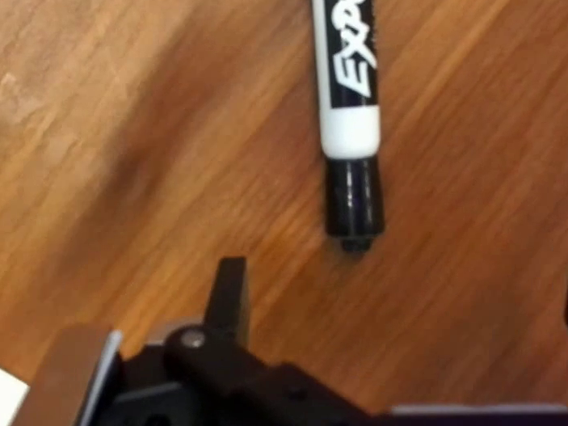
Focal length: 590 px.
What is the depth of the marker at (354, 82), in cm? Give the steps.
True size ≈ 1.6 cm
Edges: (317, 84), (376, 81)
Apparent size = √((376 - 317)² + (84 - 81)²) = 59 px
Distance from the camera = focal length · true size / apparent size = 590 · 1.6 / 59 = 16.0 cm
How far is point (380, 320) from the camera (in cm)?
19.2
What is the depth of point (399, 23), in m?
0.175
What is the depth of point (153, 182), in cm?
17.7
